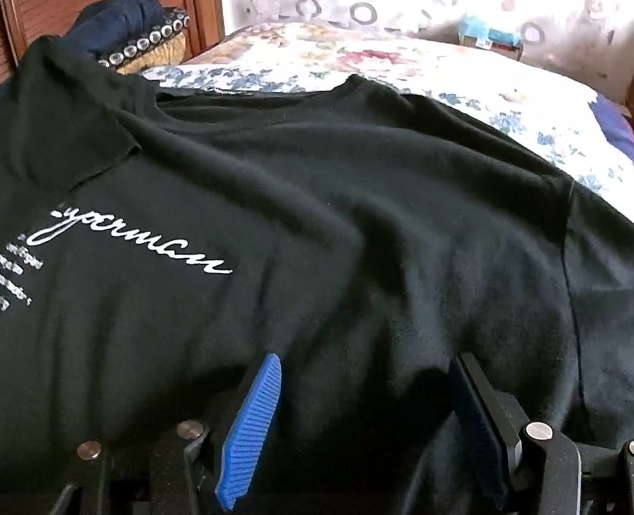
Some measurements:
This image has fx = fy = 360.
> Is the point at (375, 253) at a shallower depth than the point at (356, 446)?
No.
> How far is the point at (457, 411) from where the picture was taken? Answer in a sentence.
The distance from the camera to the point at (457, 411) is 100 mm.
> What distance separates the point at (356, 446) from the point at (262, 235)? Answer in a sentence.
The Euclidean distance from the point at (356, 446) to the point at (262, 235) measures 106 mm.
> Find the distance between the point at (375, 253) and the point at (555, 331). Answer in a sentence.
The 3D distance between the point at (375, 253) and the point at (555, 331) comes to 84 mm.
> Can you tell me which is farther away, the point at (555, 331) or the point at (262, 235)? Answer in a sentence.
Out of the point at (555, 331) and the point at (262, 235), the one further from the camera is the point at (262, 235).
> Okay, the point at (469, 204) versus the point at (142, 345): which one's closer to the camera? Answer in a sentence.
Of the two, the point at (469, 204) and the point at (142, 345), the one nearest the camera is the point at (142, 345).
